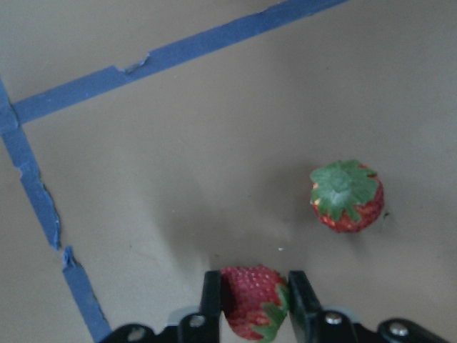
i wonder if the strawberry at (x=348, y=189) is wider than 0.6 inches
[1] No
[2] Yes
[2] Yes
